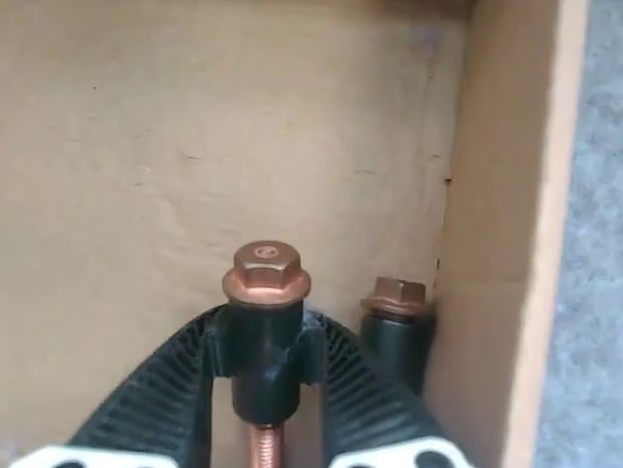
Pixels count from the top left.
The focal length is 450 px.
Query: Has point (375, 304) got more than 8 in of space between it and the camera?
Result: No.
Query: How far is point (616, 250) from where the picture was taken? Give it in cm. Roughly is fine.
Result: 15 cm from the camera.
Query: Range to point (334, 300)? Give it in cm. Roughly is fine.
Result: 16 cm, roughly.
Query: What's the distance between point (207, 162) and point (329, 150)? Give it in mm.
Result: Just about 46 mm.
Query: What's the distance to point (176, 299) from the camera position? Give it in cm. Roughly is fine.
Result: I'd say 16 cm.
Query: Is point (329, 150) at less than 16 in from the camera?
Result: Yes.
